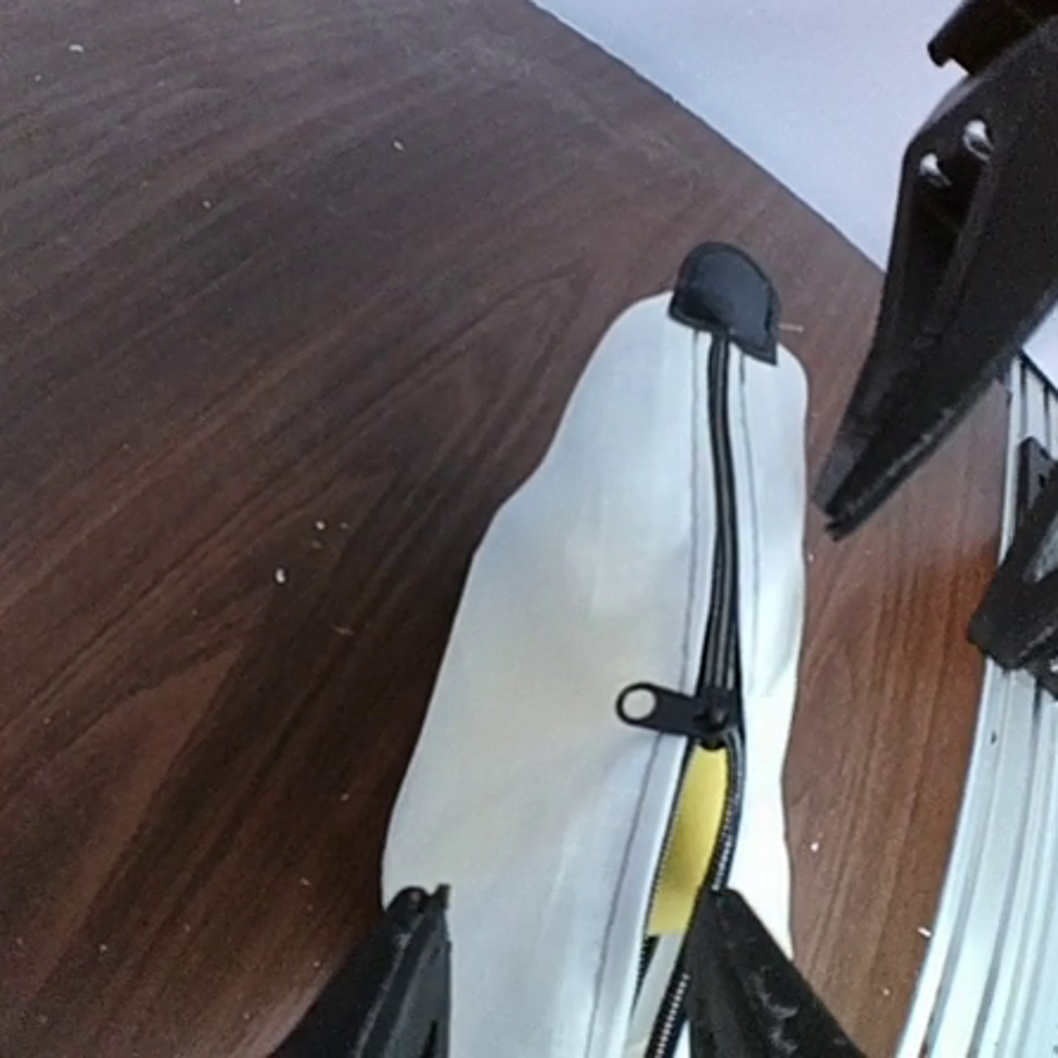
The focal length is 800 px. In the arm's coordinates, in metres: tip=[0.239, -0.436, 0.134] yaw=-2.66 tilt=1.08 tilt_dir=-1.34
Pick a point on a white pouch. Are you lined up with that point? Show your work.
White pouch: pixel (537, 798)
Where the gripper would land if it went straight down: (507, 936)
Gap right in the image: about 0.006 m
Gap up in the image: about 0.024 m
Image right, in the arm's axes = (cos(yaw), sin(yaw)) = (cos(-2.66), sin(-2.66)) = (-0.886, -0.463)
Image up, in the arm's axes = (-sin(yaw), cos(yaw)) = (0.463, -0.886)
Move = gap right * image right + gap up * image up = 0.006 * (-0.886, -0.463) + 0.024 * (0.463, -0.886) = (0.006, -0.024) m
Target = tip + move = (0.239, -0.436) + (0.006, -0.024) = (0.245, -0.460) m
Distance to move = sqrt(0.006^2 + (-0.024)^2) = 0.025 m
Lined up (within 0.02 m)? 0.025 >= 0.02, so no
